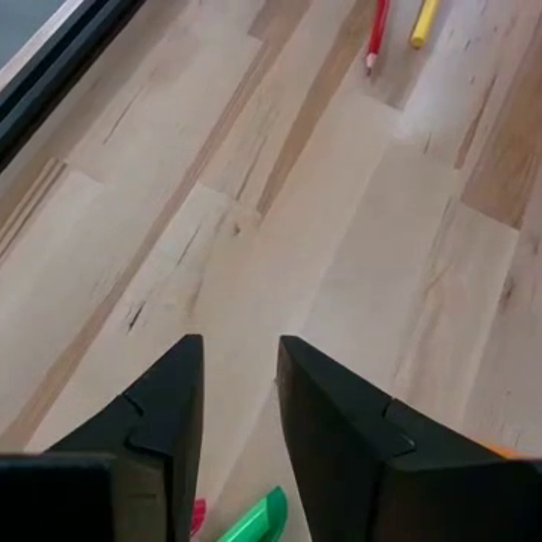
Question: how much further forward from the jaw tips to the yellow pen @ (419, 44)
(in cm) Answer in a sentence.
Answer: The axial distance from the jaws to the yellow pen @ (419, 44) is 26.6 cm.

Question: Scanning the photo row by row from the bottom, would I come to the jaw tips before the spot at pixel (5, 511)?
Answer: No.

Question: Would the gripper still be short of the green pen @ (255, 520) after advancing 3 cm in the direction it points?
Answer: Yes.

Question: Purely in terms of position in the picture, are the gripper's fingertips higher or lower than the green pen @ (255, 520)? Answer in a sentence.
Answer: In the picture, the gripper's fingertips appear higher than the green pen @ (255, 520).

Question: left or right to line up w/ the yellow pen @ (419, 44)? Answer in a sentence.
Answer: From the hand's current position, the yellow pen @ (419, 44) is to the right.

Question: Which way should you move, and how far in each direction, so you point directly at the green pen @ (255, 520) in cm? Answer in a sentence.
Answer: Pointing the fingers straight at the green pen @ (255, 520) calls for a shift of 1.2 cm to the right and 11.6 cm down.

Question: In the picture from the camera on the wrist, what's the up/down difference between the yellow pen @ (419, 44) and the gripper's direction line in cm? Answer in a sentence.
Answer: From the hand camera's perspective, the yellow pen @ (419, 44) is offset from the gripper centerline by 9.1 cm up.

